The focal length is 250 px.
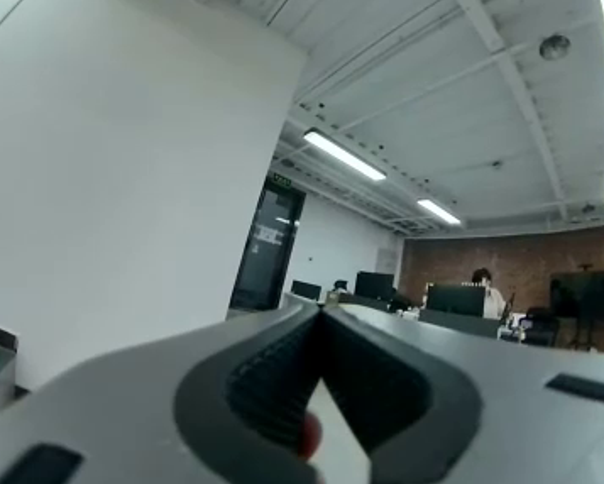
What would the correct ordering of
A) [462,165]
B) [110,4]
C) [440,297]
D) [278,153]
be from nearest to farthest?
[110,4], [440,297], [462,165], [278,153]

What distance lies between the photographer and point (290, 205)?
4677 millimetres

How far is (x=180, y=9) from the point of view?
1.160 m

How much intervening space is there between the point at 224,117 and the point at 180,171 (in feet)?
1.434

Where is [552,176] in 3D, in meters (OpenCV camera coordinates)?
(3.019, -0.617, 2.207)

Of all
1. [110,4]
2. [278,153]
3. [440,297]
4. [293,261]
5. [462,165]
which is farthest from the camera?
[293,261]

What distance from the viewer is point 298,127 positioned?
266.8 centimetres

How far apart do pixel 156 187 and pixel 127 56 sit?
2.567ft

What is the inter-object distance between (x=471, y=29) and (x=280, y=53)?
1442mm

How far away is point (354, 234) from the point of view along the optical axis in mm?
5249

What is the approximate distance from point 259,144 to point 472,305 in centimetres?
230.0

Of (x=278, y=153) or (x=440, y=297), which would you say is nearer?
(x=440, y=297)

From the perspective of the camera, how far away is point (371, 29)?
139.8 centimetres

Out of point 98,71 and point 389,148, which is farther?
point 389,148

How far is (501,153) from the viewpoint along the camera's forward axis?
235.5 cm

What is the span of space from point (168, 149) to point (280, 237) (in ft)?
11.166

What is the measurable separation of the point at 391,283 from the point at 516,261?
2765 mm

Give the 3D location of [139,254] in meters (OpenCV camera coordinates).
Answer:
(-0.827, 0.094, 1.229)

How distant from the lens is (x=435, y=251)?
16.288ft

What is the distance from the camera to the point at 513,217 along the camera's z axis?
388.7cm

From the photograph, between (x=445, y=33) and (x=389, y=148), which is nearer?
(x=445, y=33)

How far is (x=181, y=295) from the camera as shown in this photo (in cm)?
136.0

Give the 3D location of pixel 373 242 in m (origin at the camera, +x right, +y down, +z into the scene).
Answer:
(1.518, 0.048, 5.410)
